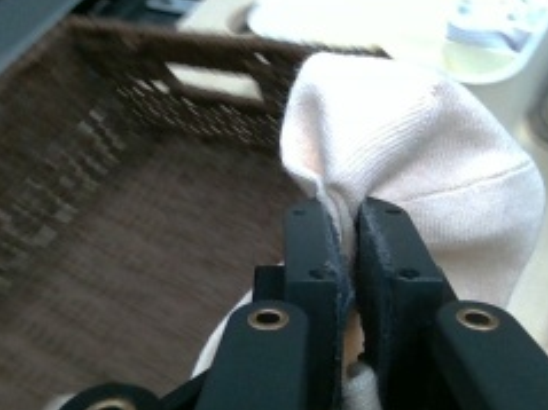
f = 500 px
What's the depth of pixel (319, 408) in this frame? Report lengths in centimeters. 8.0 centimeters
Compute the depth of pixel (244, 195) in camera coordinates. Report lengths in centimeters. 36.5 centimeters
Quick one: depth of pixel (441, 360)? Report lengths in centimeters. 6.8 centimeters
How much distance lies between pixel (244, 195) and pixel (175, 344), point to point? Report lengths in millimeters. 114 millimeters
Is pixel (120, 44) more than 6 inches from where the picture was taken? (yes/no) Yes
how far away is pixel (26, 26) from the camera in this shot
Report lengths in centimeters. 162.4 centimeters
